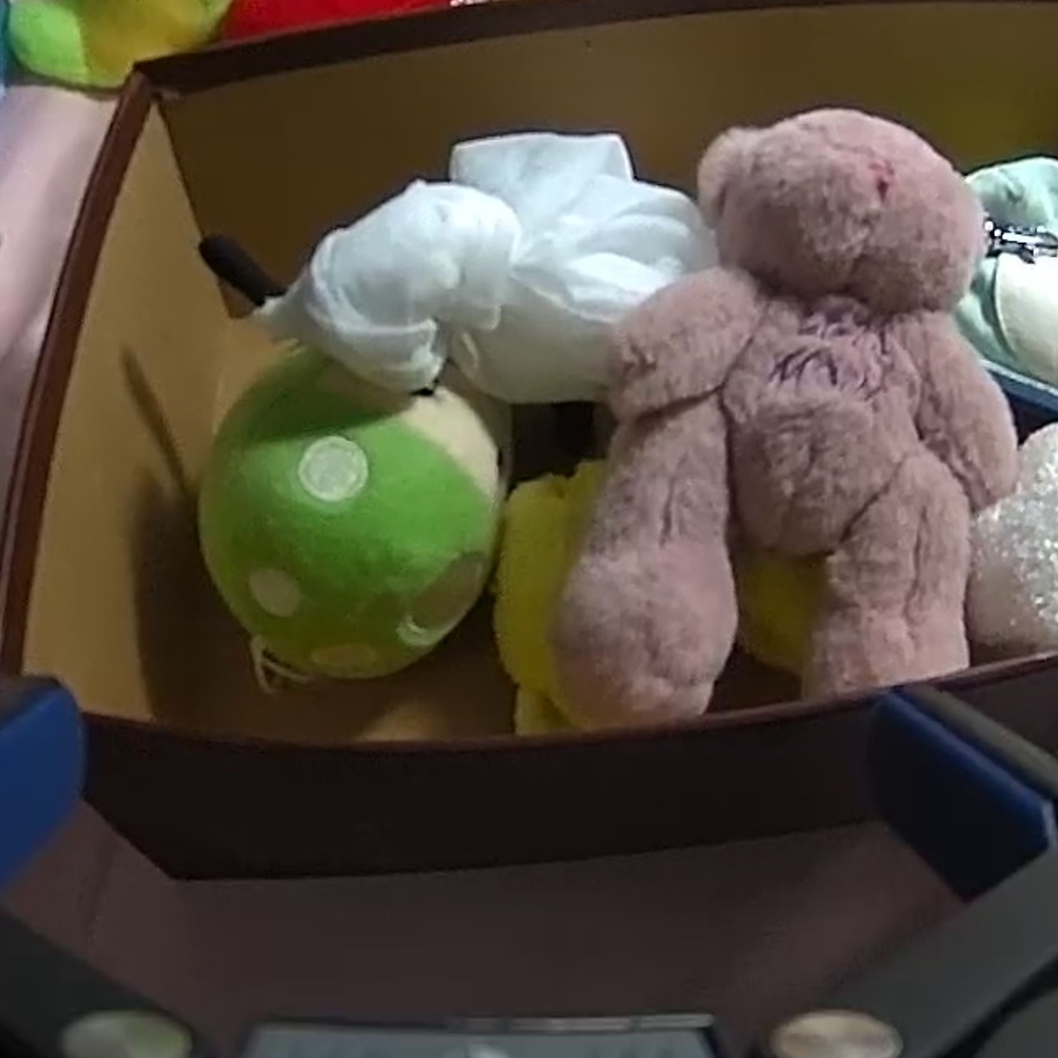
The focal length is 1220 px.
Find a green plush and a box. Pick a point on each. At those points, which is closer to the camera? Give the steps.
Green plush: pixel (344, 508), depth ≈ 27.0 cm
Box: pixel (253, 140), depth ≈ 36.4 cm
Compare the depths: 27.0 < 36.4
Answer: green plush
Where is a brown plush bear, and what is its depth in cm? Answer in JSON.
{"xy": [804, 397], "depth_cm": 26.1}
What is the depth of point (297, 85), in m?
0.351
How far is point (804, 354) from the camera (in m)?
0.269
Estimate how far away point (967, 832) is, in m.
0.108
